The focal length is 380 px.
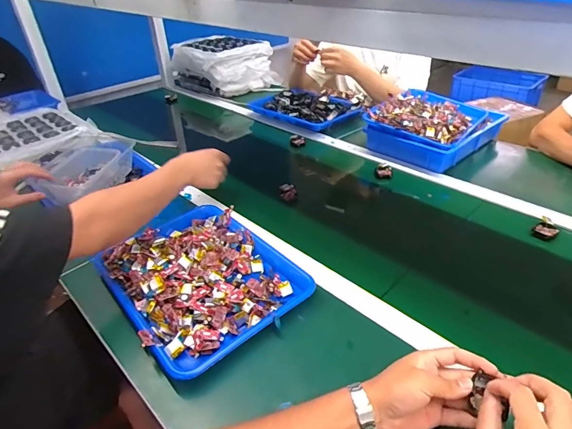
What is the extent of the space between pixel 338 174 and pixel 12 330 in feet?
3.30

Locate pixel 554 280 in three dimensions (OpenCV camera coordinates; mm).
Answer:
(723, 179, 1031)

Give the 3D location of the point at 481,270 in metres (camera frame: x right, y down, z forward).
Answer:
(0.628, 0.179, 1.230)

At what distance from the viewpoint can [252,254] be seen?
66.9cm

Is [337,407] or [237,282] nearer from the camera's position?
[337,407]

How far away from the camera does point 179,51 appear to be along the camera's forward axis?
1.43 meters

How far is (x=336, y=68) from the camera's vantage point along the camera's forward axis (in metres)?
1.09

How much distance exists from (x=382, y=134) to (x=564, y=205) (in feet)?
1.44

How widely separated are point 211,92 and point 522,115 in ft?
6.24

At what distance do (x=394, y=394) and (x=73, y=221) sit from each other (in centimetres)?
44.9

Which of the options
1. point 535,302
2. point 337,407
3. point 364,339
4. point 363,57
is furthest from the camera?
point 363,57

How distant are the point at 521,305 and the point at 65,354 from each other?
1.16 m

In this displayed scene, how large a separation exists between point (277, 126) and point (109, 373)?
31.03 inches

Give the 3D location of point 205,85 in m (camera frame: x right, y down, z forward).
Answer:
(-0.301, -0.478, 1.423)

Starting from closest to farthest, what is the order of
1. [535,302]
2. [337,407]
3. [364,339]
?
1. [337,407]
2. [364,339]
3. [535,302]

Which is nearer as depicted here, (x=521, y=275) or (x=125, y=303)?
(x=125, y=303)

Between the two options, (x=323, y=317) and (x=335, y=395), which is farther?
(x=323, y=317)

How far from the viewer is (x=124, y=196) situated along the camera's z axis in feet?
1.93

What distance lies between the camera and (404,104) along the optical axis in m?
1.04

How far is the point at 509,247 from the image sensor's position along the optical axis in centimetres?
117.9

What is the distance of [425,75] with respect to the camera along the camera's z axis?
47.68 inches

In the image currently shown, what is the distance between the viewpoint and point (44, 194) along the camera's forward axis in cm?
78.2

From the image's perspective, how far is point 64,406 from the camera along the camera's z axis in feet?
2.10
